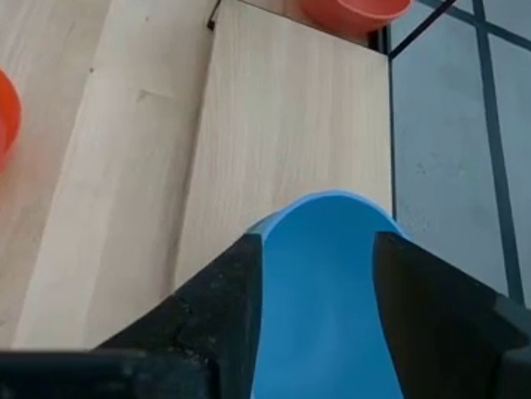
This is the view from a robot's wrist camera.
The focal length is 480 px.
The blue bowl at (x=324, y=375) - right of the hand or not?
Yes
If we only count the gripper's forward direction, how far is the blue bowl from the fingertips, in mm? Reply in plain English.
It's 163 millimeters.
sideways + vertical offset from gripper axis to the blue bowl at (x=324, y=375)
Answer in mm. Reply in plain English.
It's 27 millimeters to the right and 192 millimeters down in the gripper's frame.
